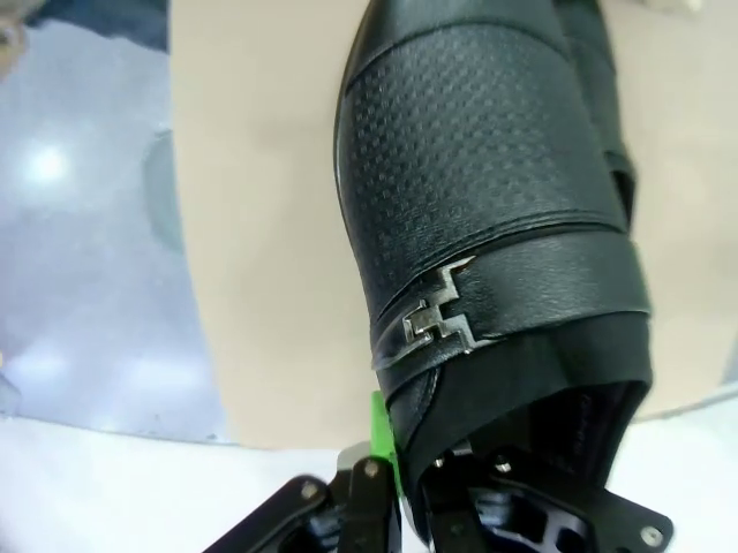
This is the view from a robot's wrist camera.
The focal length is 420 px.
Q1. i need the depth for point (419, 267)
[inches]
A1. 4.3 in

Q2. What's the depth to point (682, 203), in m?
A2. 0.312 m

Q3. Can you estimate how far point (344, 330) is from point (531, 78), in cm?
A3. 27.2 cm

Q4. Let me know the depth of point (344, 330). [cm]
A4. 35.2 cm

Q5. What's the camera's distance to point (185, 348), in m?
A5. 1.314 m

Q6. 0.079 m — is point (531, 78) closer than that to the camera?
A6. no

